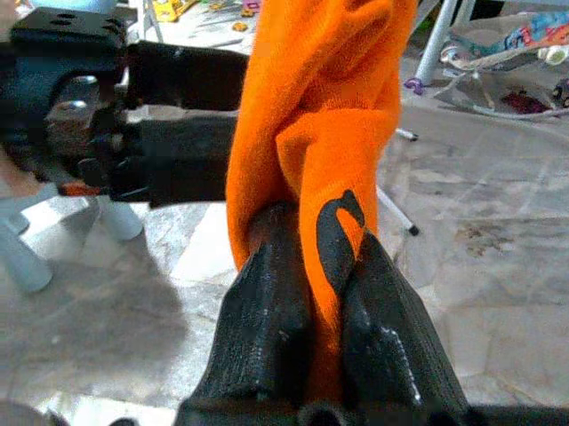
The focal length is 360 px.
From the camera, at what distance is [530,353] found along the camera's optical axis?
0.86m

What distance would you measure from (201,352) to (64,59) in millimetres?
835

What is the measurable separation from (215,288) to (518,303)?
793mm

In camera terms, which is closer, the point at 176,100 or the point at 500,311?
the point at 176,100

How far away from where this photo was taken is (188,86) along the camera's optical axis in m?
0.15

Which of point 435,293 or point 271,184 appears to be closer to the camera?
point 271,184

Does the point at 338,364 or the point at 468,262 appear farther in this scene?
the point at 468,262

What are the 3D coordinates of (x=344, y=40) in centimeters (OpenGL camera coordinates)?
(1.2, 3.3, -7.0)

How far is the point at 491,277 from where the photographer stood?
0.99m

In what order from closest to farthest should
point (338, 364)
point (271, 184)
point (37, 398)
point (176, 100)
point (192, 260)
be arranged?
1. point (338, 364)
2. point (271, 184)
3. point (176, 100)
4. point (37, 398)
5. point (192, 260)

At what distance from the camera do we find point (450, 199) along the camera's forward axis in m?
1.18

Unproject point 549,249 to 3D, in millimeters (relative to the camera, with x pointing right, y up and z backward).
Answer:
(783, -121, -1060)

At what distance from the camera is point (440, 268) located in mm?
1002

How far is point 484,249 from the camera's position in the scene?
1050 millimetres

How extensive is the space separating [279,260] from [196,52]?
0.12 meters

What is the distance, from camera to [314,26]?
0.226ft

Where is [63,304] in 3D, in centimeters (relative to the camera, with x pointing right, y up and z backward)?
(-55.0, -24.1, -90.6)

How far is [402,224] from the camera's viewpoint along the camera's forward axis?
1.09 meters

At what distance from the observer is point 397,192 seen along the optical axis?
3.921 feet

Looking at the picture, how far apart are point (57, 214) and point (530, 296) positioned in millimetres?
1358

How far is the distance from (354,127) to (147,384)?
0.88 metres

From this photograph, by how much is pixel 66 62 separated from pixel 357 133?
0.09 meters

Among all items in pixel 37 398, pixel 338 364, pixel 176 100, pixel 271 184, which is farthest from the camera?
pixel 37 398
